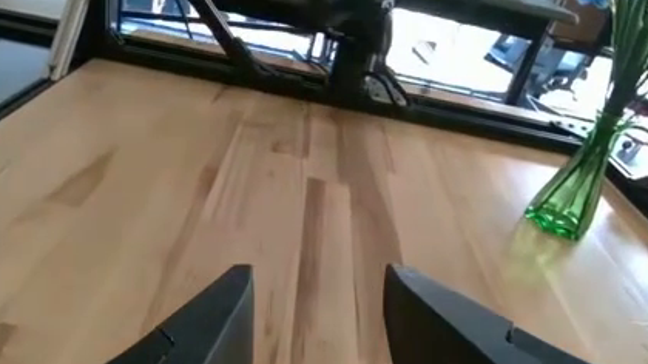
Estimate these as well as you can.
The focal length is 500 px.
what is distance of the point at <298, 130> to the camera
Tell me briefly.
Somewhere near 61.8 centimeters.
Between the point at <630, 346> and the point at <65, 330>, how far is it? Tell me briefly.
Roughly 41.0 centimeters.
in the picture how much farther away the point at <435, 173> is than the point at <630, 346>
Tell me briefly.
Looks like 19.6 centimeters.
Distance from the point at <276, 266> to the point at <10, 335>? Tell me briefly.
Estimated: 18.6 centimeters.
